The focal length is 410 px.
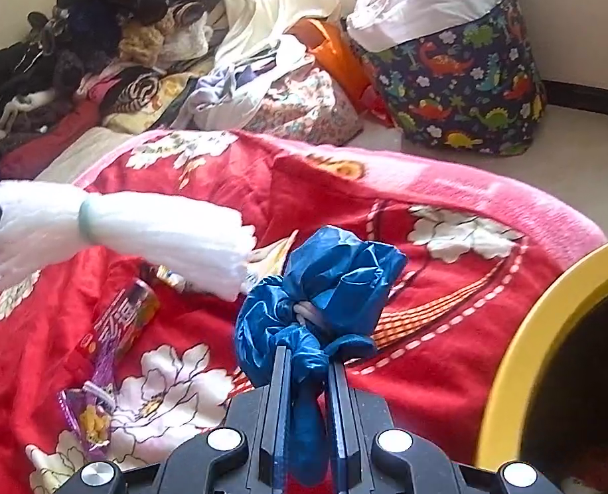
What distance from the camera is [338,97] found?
147.5 centimetres

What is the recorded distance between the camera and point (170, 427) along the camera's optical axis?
215 mm

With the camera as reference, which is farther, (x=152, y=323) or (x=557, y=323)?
(x=152, y=323)

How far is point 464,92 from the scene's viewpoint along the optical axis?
3.286 ft

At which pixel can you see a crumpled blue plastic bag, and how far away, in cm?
(316, 288), 13.0 cm

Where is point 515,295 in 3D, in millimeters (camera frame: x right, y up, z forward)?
(127, -28, 221)

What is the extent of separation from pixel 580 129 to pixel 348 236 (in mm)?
1332

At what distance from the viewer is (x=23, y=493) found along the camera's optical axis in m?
0.208

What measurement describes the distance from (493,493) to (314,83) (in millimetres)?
1496

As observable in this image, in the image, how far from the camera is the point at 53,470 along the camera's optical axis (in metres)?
0.203

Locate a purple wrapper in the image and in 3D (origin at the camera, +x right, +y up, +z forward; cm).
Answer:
(93, 415), at (-13.4, -10.5, 21.7)

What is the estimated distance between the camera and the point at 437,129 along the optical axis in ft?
3.803

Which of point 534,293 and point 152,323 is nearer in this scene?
point 534,293

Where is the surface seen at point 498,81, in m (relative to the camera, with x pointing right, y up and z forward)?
(0.525, 0.454, 0.953)

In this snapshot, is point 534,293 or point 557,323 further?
point 534,293

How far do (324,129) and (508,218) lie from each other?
123.3 centimetres

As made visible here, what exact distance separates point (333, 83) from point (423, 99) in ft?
1.600

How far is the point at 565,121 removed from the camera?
111.4 centimetres

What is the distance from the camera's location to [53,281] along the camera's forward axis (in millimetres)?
430
